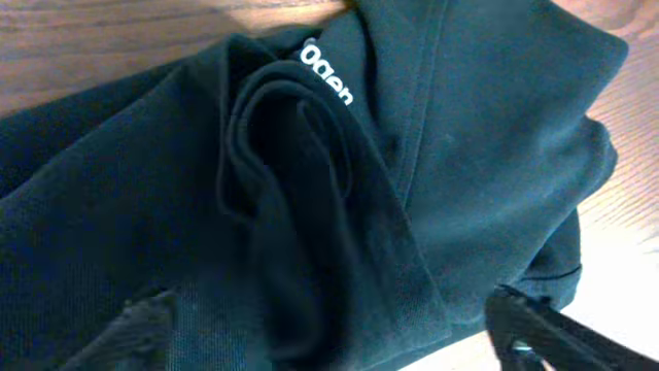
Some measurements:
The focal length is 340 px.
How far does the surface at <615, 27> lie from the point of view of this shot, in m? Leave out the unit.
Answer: 0.27
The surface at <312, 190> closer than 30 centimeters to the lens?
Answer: yep
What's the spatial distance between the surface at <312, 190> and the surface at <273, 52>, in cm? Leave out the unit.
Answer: 7
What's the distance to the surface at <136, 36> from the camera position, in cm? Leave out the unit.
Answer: 15
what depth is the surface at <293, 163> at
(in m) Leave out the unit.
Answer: 0.14
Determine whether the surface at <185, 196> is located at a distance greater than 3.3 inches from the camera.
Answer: yep
